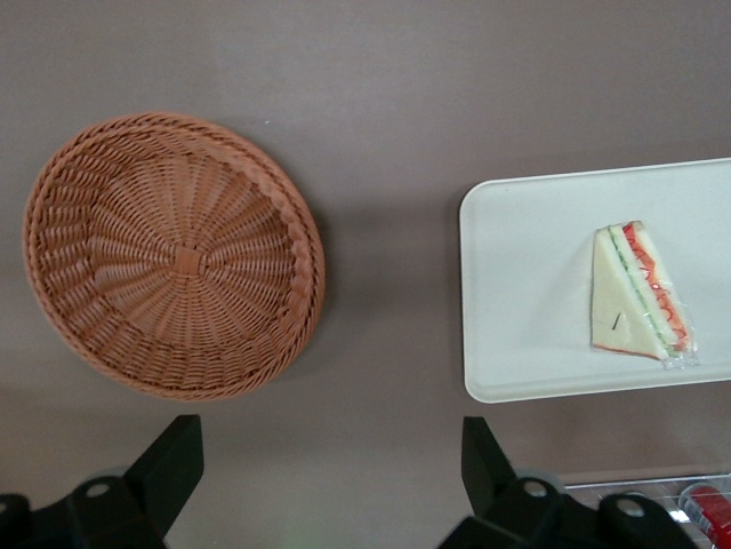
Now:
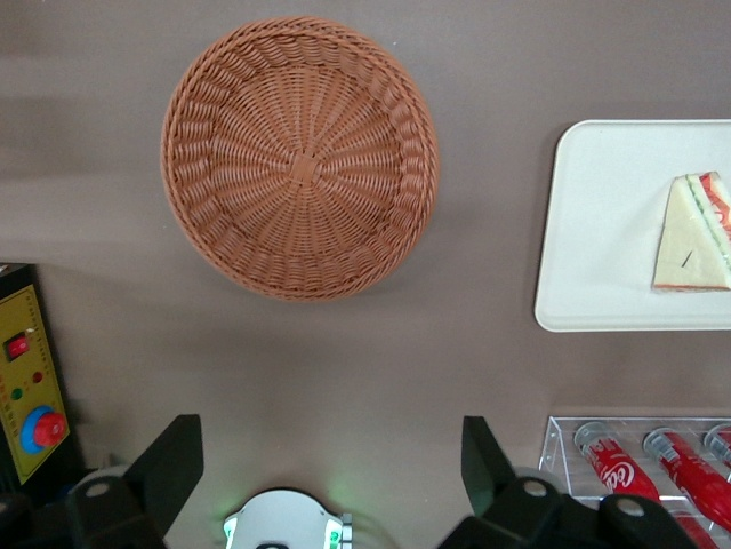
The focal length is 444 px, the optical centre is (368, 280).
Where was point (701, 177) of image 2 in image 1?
[625, 228]
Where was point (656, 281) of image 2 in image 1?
[594, 341]
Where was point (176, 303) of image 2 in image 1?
[82, 405]
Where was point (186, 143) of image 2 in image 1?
[55, 249]
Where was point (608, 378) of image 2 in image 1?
[560, 444]
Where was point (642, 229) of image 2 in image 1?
[570, 286]
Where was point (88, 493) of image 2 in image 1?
on the gripper
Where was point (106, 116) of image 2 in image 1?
out of view
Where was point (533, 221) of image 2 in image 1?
[449, 289]
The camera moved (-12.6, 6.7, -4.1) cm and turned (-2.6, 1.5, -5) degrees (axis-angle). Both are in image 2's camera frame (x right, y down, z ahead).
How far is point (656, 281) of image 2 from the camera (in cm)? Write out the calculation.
Same point in image 1: (594, 341)
Lens distortion: small
Without the rotation = (594, 341) rotated by (2.6, -1.5, 5) degrees = (573, 339)
Parallax in x = 573 - 656 = -83 px
Pixels from centre = 573 - 368 = 205 px
Depth = (focal length * move right - pixels from centre * move ahead) / parallax = (444 * (-12.6) - 205 * (-4.1)) / (-83) = (-5594.4 - (-840.5)) / (-83) = -4753.9 / (-83) = 57.3 cm
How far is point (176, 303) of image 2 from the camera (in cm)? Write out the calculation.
Same point in image 1: (82, 405)
Lens distortion: small
Without the rotation = (82, 405) rotated by (2.6, -1.5, 5) degrees = (59, 360)
Parallax in x = 59 - 176 = -117 px
Pixels from centre = 59 - 368 = -309 px
Depth = (focal length * move right - pixels from centre * move ahead) / parallax = (444 * (-12.6) - (-309) * (-4.1)) / (-117) = (-5594.4 - 1266.9) / (-117) = -6861.3 / (-117) = 58.6 cm
